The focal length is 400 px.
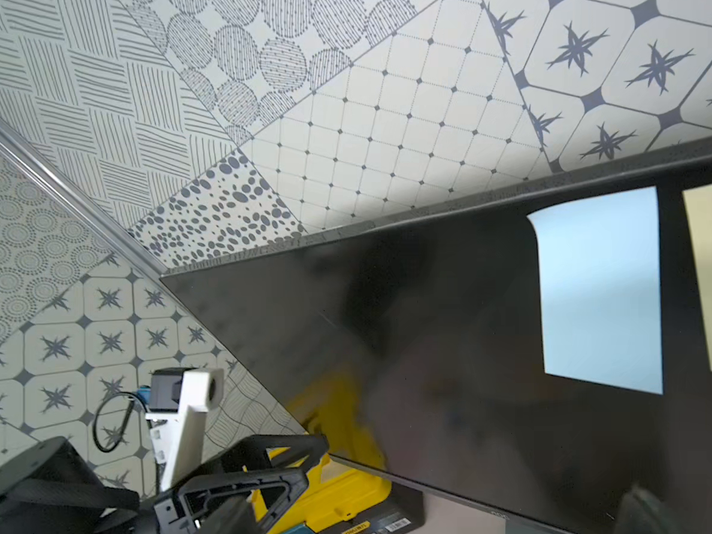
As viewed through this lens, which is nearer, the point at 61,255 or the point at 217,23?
the point at 217,23

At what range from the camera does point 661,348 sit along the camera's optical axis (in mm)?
139

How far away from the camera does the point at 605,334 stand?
0.510 feet

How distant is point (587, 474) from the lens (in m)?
0.27

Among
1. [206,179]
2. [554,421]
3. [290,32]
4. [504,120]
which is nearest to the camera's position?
[554,421]

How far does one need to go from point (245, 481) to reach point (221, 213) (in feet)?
1.82

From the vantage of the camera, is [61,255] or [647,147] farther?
[61,255]

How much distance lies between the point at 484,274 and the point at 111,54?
0.67 meters

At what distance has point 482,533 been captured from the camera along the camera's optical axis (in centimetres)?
59.9

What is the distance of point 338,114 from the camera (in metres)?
0.57

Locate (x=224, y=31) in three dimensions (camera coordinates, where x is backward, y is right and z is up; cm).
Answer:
(-56.9, -16.1, 28.0)

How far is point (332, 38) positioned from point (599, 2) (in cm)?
30.2

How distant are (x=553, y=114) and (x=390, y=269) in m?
0.34

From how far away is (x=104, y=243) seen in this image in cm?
92.2

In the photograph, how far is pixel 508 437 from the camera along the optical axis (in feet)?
1.00

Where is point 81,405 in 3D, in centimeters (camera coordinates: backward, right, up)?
(-81.8, -47.8, -23.4)

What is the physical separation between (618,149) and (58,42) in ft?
2.60

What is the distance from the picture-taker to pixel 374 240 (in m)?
0.25

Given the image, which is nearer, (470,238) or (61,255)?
(470,238)

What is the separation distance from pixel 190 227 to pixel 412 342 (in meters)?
0.66

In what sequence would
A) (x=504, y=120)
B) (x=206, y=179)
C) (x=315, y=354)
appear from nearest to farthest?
(x=315, y=354) < (x=504, y=120) < (x=206, y=179)

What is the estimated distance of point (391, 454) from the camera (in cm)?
48.4

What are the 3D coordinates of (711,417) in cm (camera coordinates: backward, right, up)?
(-17.6, 18.5, -7.3)
